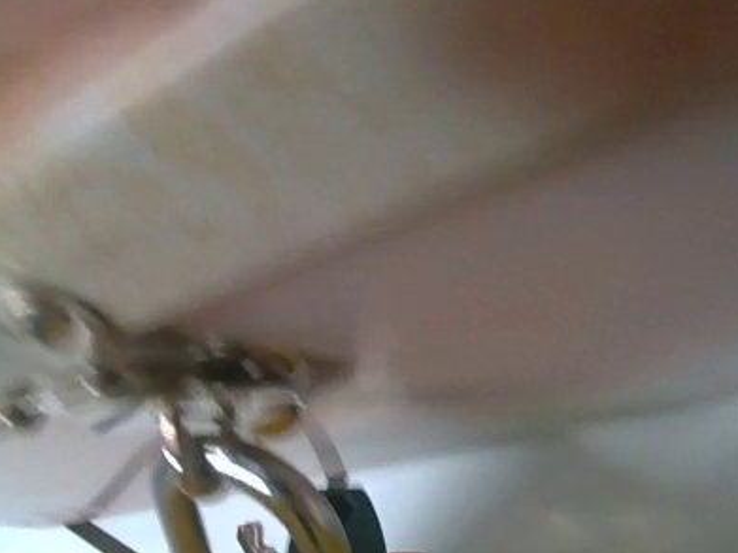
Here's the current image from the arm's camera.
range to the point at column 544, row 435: 10.4 centimetres
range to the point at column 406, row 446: 10.9 centimetres
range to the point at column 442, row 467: 11.2 centimetres
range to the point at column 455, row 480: 11.0 centimetres
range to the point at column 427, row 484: 11.2 centimetres
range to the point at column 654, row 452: 9.6 centimetres
